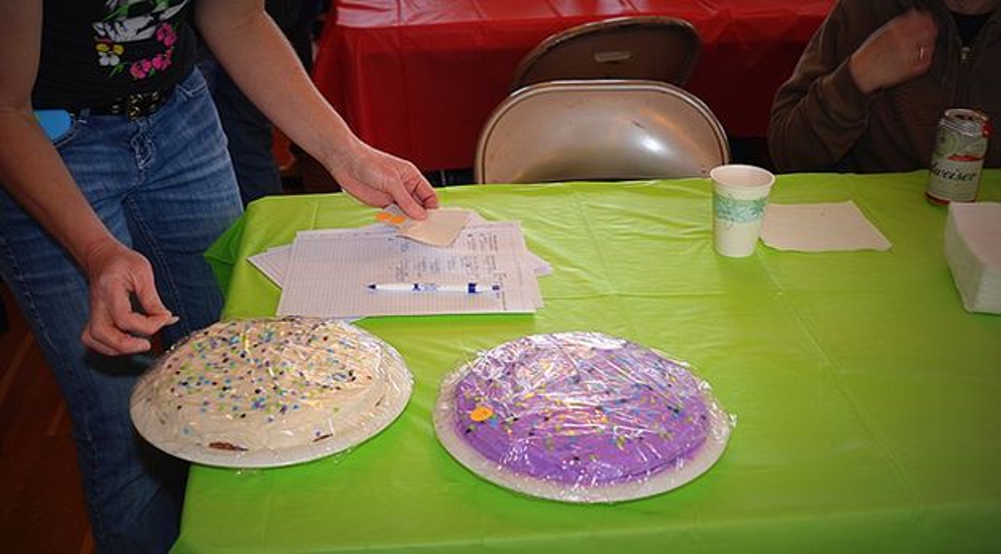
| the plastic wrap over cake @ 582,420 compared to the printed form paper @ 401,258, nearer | the plastic wrap over cake |
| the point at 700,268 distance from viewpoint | 1.78m |
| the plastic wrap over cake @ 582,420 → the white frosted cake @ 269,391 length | 0.31m |
